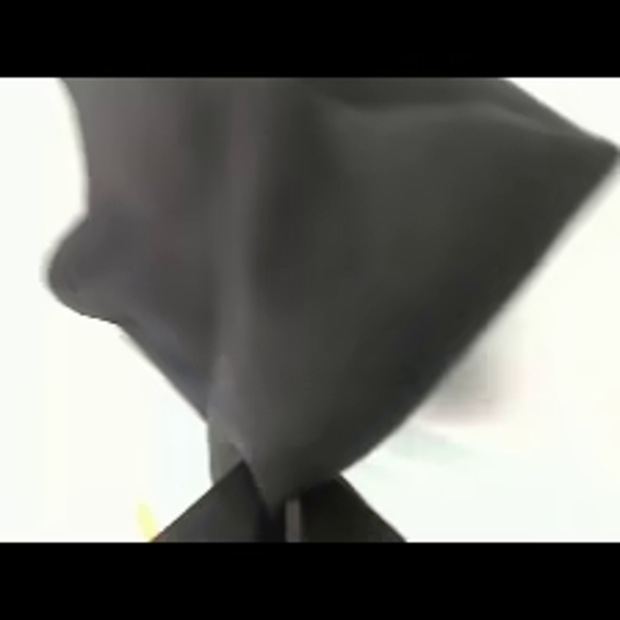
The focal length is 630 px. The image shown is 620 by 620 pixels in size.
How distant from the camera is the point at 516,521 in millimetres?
224

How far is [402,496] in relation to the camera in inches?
10.36

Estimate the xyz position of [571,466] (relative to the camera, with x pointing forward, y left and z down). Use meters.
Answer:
(0.206, -0.098, 0.040)

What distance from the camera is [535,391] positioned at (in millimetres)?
211

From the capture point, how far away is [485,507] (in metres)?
0.233

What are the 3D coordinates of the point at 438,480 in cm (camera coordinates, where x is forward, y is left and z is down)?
(24.8, -6.6, 5.3)

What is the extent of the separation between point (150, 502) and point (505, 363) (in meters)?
0.312

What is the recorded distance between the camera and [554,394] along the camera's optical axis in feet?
0.676

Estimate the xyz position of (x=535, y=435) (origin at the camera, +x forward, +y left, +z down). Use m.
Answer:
(0.214, -0.090, 0.031)

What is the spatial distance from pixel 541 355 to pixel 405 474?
0.080m

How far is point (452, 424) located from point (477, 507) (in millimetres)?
32

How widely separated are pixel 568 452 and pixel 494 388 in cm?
3.1

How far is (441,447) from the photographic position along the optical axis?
0.245m

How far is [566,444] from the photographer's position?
0.677 ft

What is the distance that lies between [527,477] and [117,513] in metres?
0.366

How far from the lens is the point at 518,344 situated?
0.212m

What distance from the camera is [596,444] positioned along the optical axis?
199 millimetres

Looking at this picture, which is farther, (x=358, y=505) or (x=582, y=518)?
(x=582, y=518)
